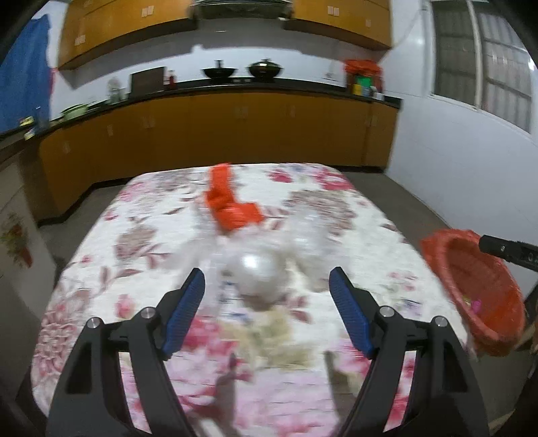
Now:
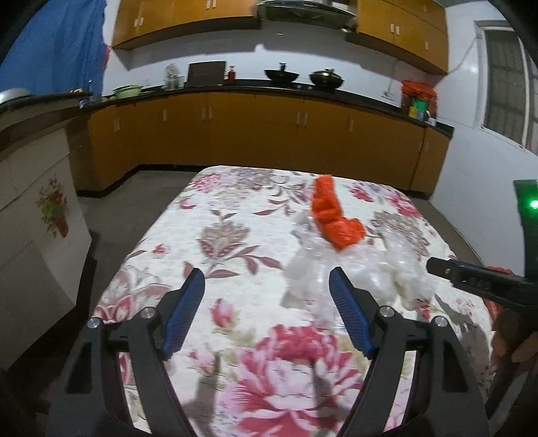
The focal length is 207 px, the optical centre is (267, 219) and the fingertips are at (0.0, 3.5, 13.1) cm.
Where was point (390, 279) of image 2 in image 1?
[274, 260]
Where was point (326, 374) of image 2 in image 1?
[207, 362]
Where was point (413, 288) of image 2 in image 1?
[315, 267]
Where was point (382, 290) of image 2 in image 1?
[256, 274]
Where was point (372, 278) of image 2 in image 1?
[245, 261]
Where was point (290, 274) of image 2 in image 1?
[181, 266]
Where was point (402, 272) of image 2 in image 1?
[297, 251]
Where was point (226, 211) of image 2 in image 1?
[141, 216]
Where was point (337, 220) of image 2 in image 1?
[228, 206]
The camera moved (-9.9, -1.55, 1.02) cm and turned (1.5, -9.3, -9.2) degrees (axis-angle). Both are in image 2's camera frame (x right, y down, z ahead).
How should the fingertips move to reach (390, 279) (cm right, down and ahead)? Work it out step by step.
Same point in image 1: (274, 260)
Lens distortion: too large to triangulate
Depth ≈ 17.8 cm
Right of the camera ≈ 12.5 cm
Down from the camera ≈ 6.1 cm
From the fingertips = (right, down, depth) - fingertips = (12.5, 6.1, 17.8) - (0.0, 3.5, 13.1) = (12.5, 2.6, 4.7) cm
Between the fingers? no
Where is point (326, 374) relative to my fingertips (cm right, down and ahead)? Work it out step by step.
Same point in image 1: (207, 362)
Lens distortion: too large to triangulate
Depth ≈ 13.7 cm
Right of the camera ≈ 5.1 cm
Down from the camera ≈ 13.5 cm
From the fingertips = (right, down, depth) - fingertips = (5.1, 13.5, 13.7) - (0.0, 3.5, 13.1) = (5.1, 10.0, 0.6) cm
Between the fingers? no
